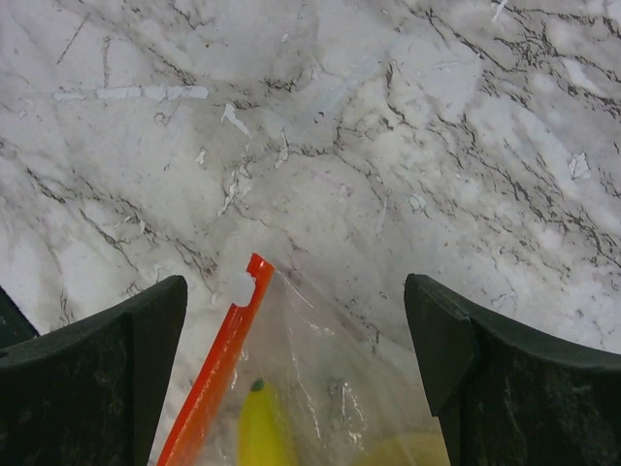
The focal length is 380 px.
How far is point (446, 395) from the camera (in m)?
0.105
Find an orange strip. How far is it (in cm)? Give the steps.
Pixel: (209, 389)
Edge pixels: (205, 359), (233, 371)
Size in the image = √((233 - 205)² + (371 - 359)²) = 30 px
Real size ≈ 1.5 cm
Distance from the camera = focal length · real size / size in the image = 380 · 1.5 / 30 = 19.0 cm
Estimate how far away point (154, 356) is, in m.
0.117
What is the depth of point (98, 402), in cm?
8.5
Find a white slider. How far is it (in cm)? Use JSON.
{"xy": [241, 287], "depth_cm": 17.9}
